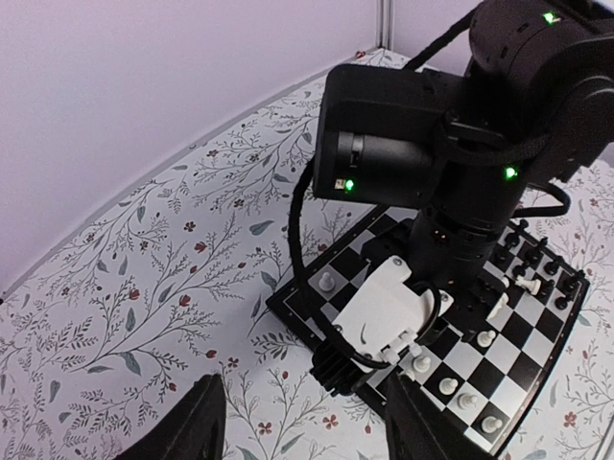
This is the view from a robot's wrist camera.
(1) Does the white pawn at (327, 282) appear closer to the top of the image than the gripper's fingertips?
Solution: Yes.
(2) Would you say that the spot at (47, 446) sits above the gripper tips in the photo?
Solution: No.
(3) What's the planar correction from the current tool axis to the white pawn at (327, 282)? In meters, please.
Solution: To center the white pawn at (327, 282) on the tool axis, the gripper moves 0.023 m right and 0.109 m down.
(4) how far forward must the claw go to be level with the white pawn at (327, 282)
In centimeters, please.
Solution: It's 21.3 cm.
